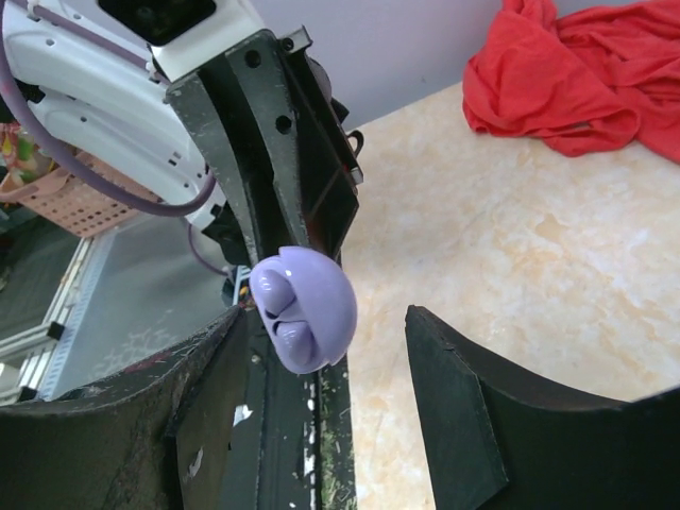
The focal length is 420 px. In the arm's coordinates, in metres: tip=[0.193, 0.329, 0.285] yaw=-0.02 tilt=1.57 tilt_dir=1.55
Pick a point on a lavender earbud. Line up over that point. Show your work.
Lavender earbud: at (303, 294)
Where the gripper would land: (329, 314)
Gap right in the picture: about -0.005 m
Gap up in the picture: about 0.003 m
Picture right, in the arm's axes = (cos(yaw), sin(yaw)) = (cos(-0.02), sin(-0.02)) = (1.000, -0.020)
Picture up, in the arm's axes = (-sin(yaw), cos(yaw)) = (0.020, 1.000)
Move = gap right * picture right + gap up * picture up = -0.005 * (1.000, -0.020) + 0.003 * (0.020, 1.000) = (-0.005, 0.003) m
New position = tip + move = (0.193, 0.329) + (-0.005, 0.003) = (0.188, 0.332) m
Length of the move = sqrt((-0.005)^2 + 0.003^2) = 0.006 m
Lined up before moving (within 0.02 m)? 0.006 < 0.02, so yes
